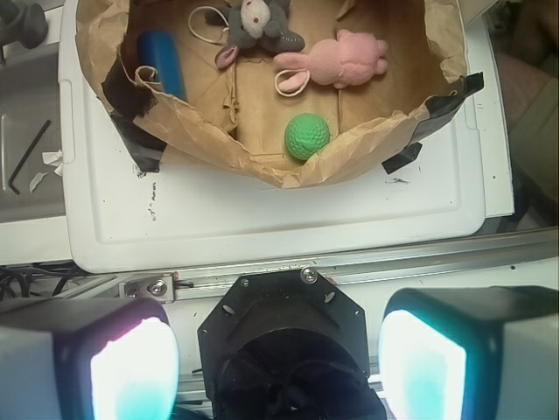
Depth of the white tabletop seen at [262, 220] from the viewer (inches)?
About 11.4 in.

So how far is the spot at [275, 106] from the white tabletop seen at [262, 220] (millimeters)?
Estimated: 112 mm.

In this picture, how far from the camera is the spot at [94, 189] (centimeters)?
Maybe 29.9 cm.

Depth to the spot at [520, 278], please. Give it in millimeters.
I'd say 283 mm.

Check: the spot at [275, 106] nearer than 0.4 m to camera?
Yes

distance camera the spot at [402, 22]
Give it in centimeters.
Depth: 24.8 cm.

